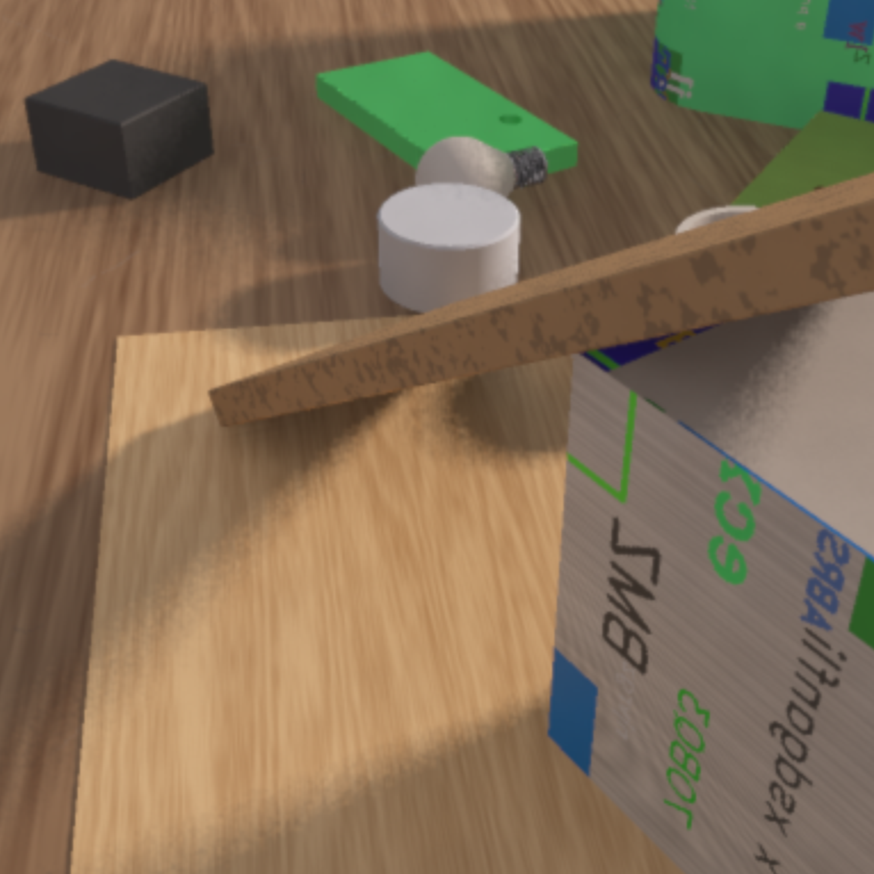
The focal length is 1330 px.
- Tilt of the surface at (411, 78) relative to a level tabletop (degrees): 0
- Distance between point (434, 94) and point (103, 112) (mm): 136
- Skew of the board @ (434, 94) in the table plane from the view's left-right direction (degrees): 58
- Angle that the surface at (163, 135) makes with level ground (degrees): 90
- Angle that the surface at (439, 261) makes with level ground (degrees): 89
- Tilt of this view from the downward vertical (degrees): 53
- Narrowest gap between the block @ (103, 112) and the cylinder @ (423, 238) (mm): 103
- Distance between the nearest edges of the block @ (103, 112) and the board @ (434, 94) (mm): 61
